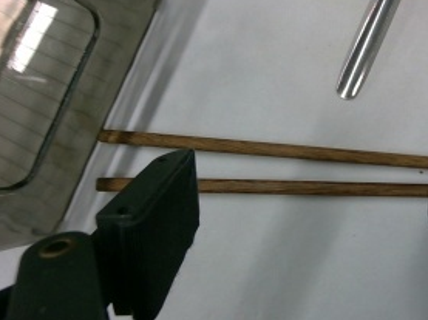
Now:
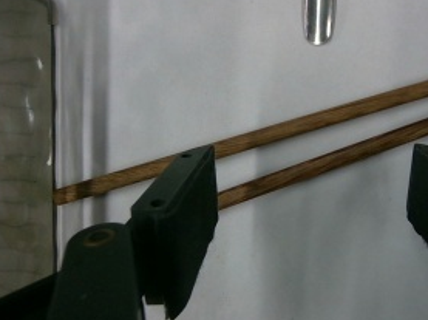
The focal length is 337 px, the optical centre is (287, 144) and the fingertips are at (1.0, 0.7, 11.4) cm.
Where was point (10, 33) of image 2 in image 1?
[126, 5]
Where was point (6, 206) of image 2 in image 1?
[66, 128]
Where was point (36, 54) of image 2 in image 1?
[134, 26]
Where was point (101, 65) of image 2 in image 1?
[176, 51]
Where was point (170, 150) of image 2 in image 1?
[203, 133]
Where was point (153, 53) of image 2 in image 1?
[219, 57]
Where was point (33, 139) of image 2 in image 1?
[103, 85]
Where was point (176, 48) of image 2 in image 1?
[238, 61]
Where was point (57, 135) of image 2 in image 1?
[122, 88]
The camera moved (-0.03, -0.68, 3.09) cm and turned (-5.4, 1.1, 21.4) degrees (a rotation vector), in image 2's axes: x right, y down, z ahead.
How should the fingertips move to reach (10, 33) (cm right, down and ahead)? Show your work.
Same point in image 1: (126, 5)
Lens distortion: small
Corrected for the turn = (126, 5) rotated by (5.4, -1.1, -21.4) degrees = (65, 40)
Disparity in x = 65 - 10 = 55 px
Pixels from centre = 65 - 287 = -222 px
Depth = (focal length × move right - pixels from centre × move ahead) / disparity = (337 × (-0.03) - (-222) × 3.09) / 55 = (-10.11 - (-685.98)) / 55 = 675.87 / 55 = 12.3 cm
Right of the camera ≈ -10.3 cm
Down from the camera ≈ -4.1 cm
From the fingertips = (right, down, depth) - fingertips = (-10.3, -4.1, 12.3) - (1.0, 0.7, 11.4) = (-11.3, -4.8, 0.9) cm
Between the fingers? no
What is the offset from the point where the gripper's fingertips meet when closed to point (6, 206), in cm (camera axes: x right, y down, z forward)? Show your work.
Same point in image 1: (66, 128)
Lens distortion: small
Corrected for the turn = (66, 128) rotated by (5.4, -1.1, -21.4) degrees = (61, 180)
Disparity in x = 61 - 6 = 55 px
Pixels from centre = 61 - 287 = -226 px
Depth = (focal length × move right - pixels from centre × move ahead) / disparity = (337 × (-0.03) - (-226) × 3.09) / 55 = (-10.11 - (-698.34)) / 55 = 688.23 / 55 = 12.5 cm
Right of the camera = (x - centre x) × depth / focal length = (6 - 287) × 12.5 / 337 = -10.4 cm
Down from the camera = (y - centre y) × depth / focal length = (206 - 144) × 12.5 / 337 = 2.3 cm
From the fingertips = (right, down, depth) - fingertips = (-10.4, 2.3, 12.5) - (1.0, 0.7, 11.4) = (-11.4, 1.6, 1.1) cm
Between the fingers? no
